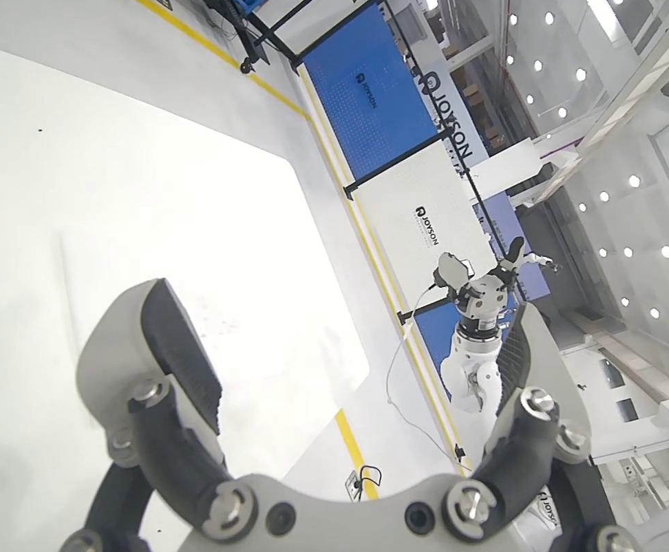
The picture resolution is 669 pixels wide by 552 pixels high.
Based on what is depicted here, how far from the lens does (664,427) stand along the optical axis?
406.8 cm

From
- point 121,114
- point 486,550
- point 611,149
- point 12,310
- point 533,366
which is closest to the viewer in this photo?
point 486,550

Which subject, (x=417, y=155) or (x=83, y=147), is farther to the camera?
(x=417, y=155)

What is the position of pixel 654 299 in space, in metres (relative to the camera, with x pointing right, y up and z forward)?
(5.669, -0.403, 5.175)

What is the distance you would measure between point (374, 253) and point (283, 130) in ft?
4.589

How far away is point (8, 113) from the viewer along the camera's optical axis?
337 mm

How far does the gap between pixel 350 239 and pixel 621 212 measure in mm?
5459

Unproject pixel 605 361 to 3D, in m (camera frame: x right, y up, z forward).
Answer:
(4.695, -1.467, 5.167)

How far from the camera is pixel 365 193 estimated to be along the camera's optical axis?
335.9 centimetres

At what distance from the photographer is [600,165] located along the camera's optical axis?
5.389 m

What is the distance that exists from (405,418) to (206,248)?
2454 mm

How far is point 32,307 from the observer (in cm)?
29.6

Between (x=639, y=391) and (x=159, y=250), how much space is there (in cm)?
713.2

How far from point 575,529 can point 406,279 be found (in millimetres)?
3284

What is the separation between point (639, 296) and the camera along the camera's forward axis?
5421 mm

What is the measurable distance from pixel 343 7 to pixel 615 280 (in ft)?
21.155

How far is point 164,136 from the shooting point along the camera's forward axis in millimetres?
522

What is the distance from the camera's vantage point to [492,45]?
591.7 centimetres

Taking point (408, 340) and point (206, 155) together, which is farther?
point (408, 340)

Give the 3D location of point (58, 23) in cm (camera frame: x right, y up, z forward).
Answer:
(-109.4, 99.8, 129.1)

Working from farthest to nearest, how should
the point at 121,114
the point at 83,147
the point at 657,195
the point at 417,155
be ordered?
the point at 657,195 > the point at 417,155 > the point at 121,114 > the point at 83,147

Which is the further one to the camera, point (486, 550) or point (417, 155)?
point (417, 155)

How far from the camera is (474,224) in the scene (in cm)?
290.7
